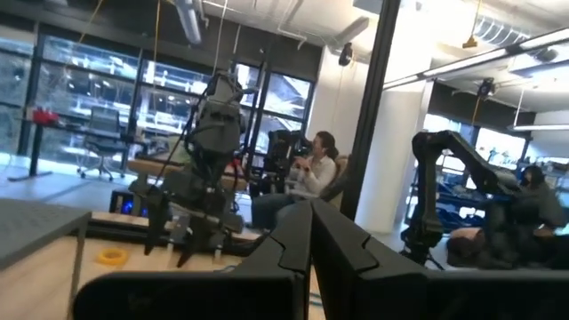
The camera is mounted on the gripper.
Find the depth of point (398, 72). I need it in feet. -> 12.3
Find the depth of point (409, 53). I need it in feet. -> 12.2
Find the depth of point (92, 162). I need it in feet. -> 12.6
Find the depth of point (347, 111). I need it in feet. -> 13.9
Find the depth of point (16, 129). I need it in feet. -> 12.0
